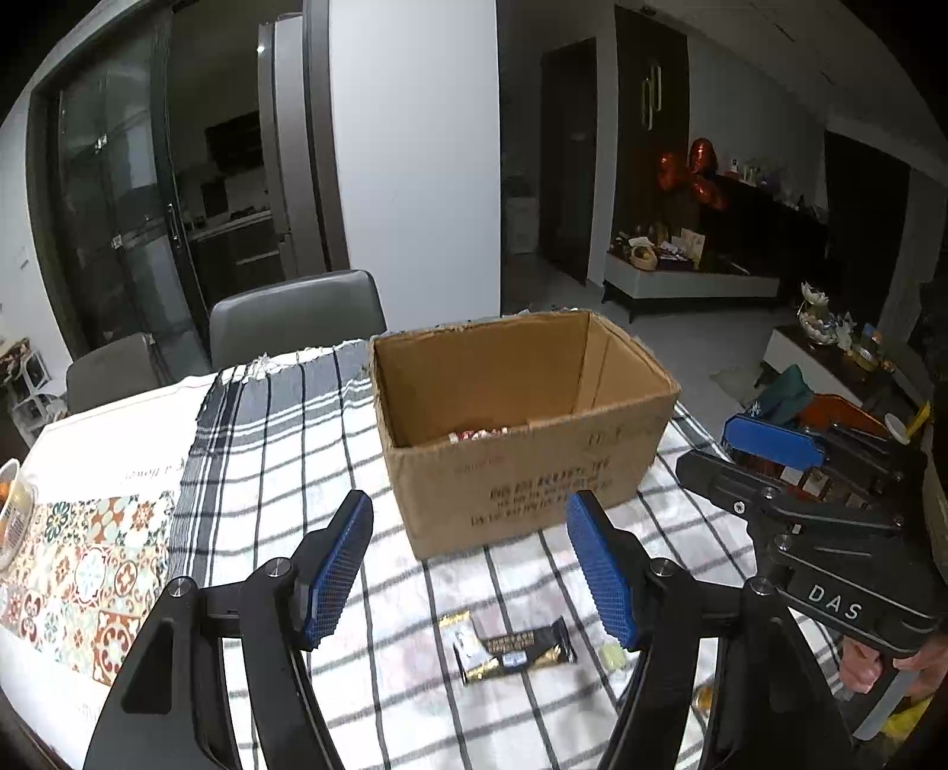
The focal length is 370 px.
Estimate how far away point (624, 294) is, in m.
2.256
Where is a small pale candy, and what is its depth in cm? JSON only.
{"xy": [614, 656], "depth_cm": 22.2}
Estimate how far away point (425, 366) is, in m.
0.346
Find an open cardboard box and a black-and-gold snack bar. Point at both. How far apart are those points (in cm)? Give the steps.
Open cardboard box: pixel (534, 474), depth ≈ 26.0 cm
Black-and-gold snack bar: pixel (522, 649), depth ≈ 23.4 cm
Difference across the image ≈ 13.9 cm
Depth difference = 26.0 - 23.4 = 2.6 cm
Total distance = sqrt(difference across the image^2 + depth difference^2) = sqrt(13.9^2 + 2.6^2) = 14.1 cm
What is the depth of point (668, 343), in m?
2.030
